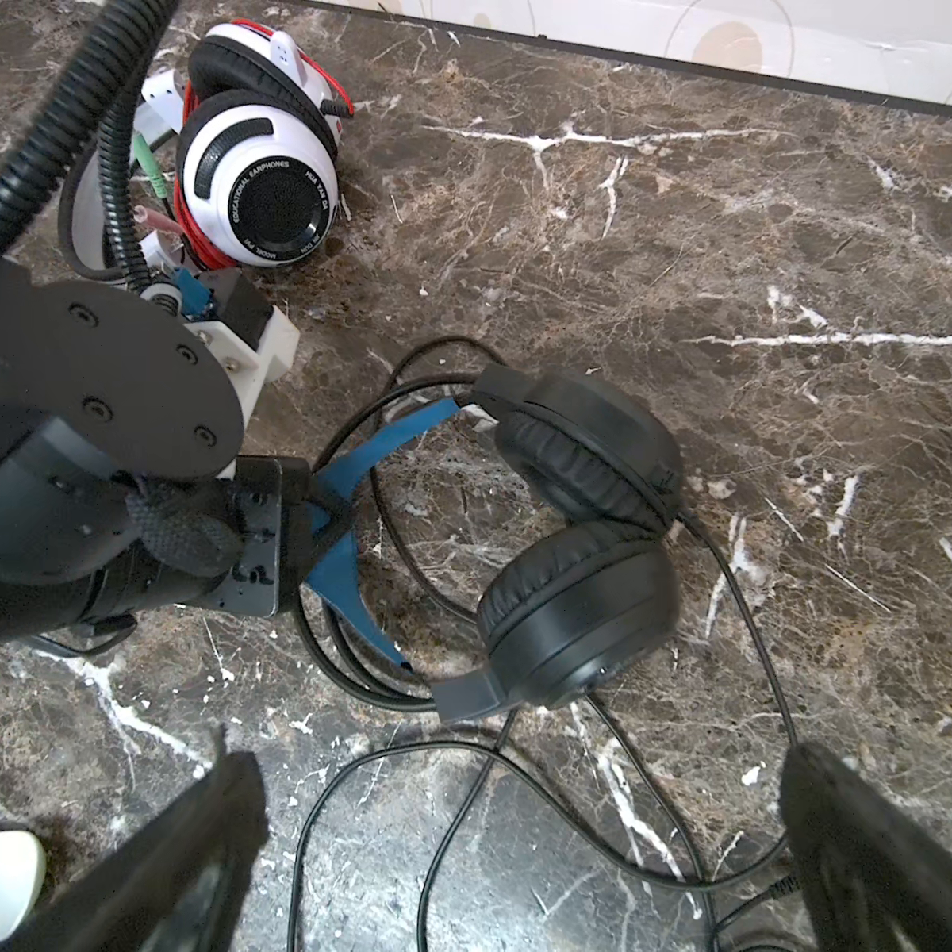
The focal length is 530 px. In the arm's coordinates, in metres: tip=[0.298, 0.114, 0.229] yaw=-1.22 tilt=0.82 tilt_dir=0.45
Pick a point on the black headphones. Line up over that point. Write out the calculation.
Black headphones: pixel (583, 603)
Where the gripper would land: (563, 706)
Offset right in the image ≈ 0.013 m
Offset up in the image ≈ 0.040 m
Image right, in the arm's axes = (cos(yaw), sin(yaw)) = (cos(-1.22), sin(-1.22)) = (0.344, -0.939)
Image up, in the arm's axes = (-sin(yaw), cos(yaw)) = (0.939, 0.344)
Move = offset right × image right + offset up × image up = 0.013 × (0.344, -0.939) + 0.040 × (0.939, 0.344) = (0.042, 0.002) m
Target = tip + move = (0.298, 0.114) + (0.042, 0.002) = (0.340, 0.116) m
Length of the move = √(0.042² + 0.002²) = 0.042 m
Lined up before the move (within 0.02 m)? 0.042 ≥ 0.02, so no
